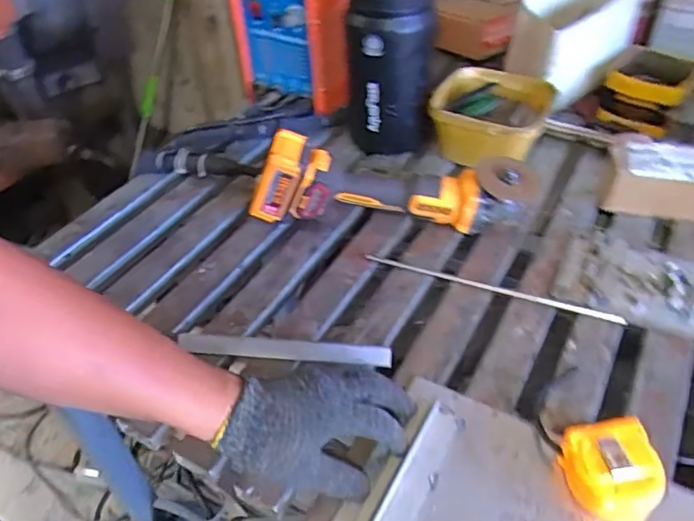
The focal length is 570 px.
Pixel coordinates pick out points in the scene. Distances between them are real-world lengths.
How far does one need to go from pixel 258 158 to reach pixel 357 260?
1.004 feet

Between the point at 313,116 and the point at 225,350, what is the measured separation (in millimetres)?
476

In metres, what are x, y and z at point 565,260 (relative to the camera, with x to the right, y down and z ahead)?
(0.270, 0.000, 0.702)

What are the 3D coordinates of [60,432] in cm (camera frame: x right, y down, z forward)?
(-76.7, 46.0, 154.9)

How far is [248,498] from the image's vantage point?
530 mm

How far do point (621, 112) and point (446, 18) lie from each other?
14.55 inches

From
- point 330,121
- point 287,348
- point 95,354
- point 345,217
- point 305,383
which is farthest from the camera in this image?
point 330,121

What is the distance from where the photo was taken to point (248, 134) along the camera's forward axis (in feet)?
3.11

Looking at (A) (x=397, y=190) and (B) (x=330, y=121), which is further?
(B) (x=330, y=121)

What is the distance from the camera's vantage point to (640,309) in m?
0.65

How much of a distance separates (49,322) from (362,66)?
55.8cm

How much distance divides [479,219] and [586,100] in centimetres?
35.3

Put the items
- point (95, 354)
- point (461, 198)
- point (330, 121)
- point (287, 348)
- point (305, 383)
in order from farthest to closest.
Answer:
point (330, 121)
point (461, 198)
point (287, 348)
point (305, 383)
point (95, 354)

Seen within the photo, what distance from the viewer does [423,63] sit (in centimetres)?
79.9

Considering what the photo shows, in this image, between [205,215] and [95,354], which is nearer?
[95,354]

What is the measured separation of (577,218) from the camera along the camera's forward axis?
0.77 metres

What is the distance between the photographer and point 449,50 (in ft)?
3.60

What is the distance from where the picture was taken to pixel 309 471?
0.49m

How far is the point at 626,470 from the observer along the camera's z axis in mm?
477

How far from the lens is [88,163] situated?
1.63m

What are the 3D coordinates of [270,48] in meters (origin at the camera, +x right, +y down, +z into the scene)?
(-0.127, -0.352, 0.959)

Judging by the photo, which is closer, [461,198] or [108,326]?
[108,326]

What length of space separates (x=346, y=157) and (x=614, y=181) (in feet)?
1.35
